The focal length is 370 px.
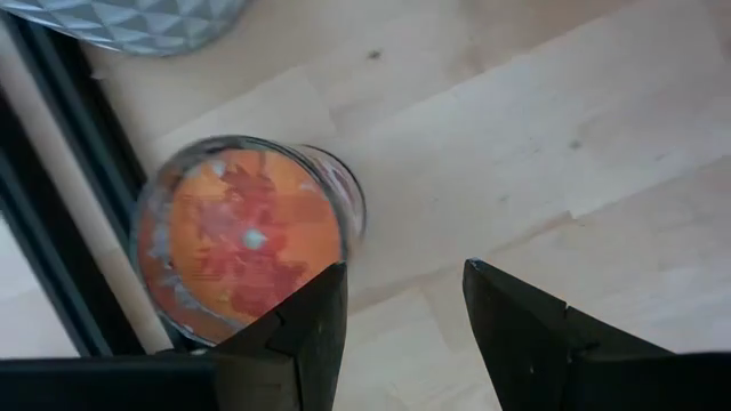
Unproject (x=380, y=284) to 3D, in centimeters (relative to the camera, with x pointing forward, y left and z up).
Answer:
(21.7, -0.7, -4.4)

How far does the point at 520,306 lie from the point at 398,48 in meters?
0.16

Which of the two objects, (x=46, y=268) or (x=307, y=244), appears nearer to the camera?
(x=307, y=244)

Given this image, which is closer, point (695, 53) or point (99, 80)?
point (695, 53)

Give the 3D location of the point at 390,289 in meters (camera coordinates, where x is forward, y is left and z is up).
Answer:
(0.217, -0.013, -0.047)

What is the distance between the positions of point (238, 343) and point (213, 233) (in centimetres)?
7.8

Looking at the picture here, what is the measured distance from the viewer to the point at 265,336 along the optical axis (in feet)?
0.21

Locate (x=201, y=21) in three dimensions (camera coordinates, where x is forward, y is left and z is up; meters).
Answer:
(0.192, 0.088, 0.099)

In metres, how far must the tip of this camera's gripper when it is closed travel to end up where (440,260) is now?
0.11

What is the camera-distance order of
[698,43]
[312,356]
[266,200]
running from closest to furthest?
[312,356]
[266,200]
[698,43]

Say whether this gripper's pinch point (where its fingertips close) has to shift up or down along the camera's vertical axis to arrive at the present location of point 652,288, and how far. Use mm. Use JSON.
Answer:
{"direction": "down", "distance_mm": 25}

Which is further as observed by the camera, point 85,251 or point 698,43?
point 85,251

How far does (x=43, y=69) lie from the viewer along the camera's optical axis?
19.5 cm

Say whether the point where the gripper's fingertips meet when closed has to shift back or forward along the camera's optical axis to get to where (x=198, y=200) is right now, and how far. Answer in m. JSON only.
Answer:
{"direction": "forward", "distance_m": 0.020}

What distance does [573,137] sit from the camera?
19.7 cm

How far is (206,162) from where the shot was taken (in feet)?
0.41

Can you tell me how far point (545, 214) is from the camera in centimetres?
20.4

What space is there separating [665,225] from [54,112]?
338 millimetres

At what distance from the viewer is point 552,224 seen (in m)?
0.20

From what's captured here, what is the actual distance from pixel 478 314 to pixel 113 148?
0.21 m

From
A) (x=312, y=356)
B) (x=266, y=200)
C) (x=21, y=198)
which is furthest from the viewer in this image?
(x=21, y=198)

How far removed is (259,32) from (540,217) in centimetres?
18.5

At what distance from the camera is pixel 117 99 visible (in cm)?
21.2

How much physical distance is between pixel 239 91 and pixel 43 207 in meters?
0.13

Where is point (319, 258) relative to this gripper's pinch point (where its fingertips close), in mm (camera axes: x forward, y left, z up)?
(18, 27, 2)

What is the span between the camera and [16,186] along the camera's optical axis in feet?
0.67

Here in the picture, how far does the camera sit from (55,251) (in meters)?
0.21
